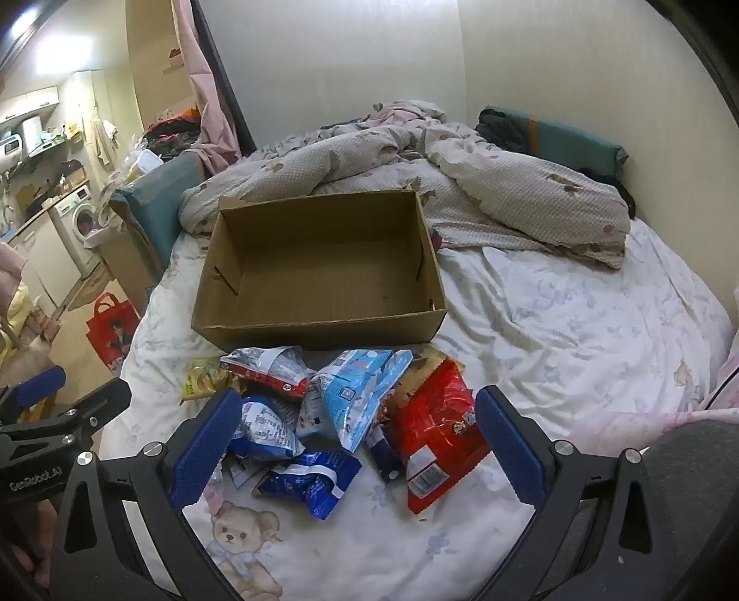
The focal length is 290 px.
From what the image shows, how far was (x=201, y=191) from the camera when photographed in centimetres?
61.0

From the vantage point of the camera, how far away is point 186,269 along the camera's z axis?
0.562 m

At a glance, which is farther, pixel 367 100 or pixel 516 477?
pixel 367 100

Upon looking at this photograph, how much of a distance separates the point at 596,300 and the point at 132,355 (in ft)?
2.580

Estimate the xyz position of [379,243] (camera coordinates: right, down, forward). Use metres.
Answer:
(0.034, -0.102, 0.444)

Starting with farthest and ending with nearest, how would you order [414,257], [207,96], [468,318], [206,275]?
1. [207,96]
2. [414,257]
3. [468,318]
4. [206,275]

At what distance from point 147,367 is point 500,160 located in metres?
0.741

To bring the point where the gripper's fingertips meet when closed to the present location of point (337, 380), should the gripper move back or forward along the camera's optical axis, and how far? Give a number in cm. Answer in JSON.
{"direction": "forward", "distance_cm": 10.6}

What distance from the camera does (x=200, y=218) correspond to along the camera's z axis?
1.928 feet

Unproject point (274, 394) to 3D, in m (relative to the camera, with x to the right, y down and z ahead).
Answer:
(-0.087, 0.089, 0.276)

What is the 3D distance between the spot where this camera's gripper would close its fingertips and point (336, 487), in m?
0.131

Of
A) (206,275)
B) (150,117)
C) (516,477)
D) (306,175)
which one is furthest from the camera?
(150,117)

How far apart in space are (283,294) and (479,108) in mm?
1762

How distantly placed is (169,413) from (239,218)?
11.40 inches

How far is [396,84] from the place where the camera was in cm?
133.8

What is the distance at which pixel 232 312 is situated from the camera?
384 mm

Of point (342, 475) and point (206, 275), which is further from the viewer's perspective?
point (206, 275)

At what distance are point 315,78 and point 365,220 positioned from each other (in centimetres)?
151.6

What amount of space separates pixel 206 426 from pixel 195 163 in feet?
3.363

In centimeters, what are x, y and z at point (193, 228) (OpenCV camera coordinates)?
(-41.5, -19.9, 61.1)

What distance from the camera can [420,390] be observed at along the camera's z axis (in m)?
0.255

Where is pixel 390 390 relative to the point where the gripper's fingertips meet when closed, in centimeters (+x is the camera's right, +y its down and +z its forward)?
(2.9, 4.1, 12.9)

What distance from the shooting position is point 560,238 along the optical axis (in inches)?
16.47

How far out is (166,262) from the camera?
60.2 cm

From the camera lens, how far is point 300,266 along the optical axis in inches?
16.98

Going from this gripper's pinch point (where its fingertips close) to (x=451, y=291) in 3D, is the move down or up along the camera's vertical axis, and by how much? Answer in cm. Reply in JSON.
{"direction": "up", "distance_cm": 6.1}

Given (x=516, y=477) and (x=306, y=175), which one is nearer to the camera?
(x=516, y=477)
